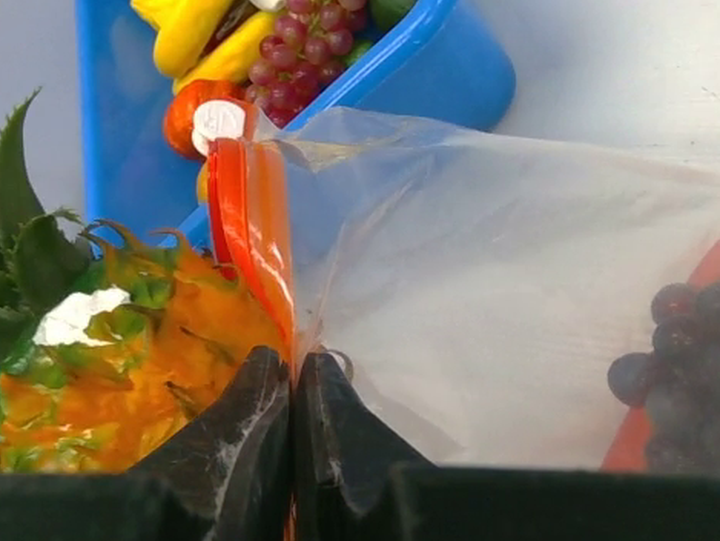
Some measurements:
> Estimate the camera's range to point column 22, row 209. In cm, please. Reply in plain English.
I'd estimate 17.8 cm.
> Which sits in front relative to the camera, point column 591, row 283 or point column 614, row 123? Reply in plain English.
That's point column 591, row 283.
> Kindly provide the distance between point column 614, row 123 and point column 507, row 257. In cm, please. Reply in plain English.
roughly 10.8 cm
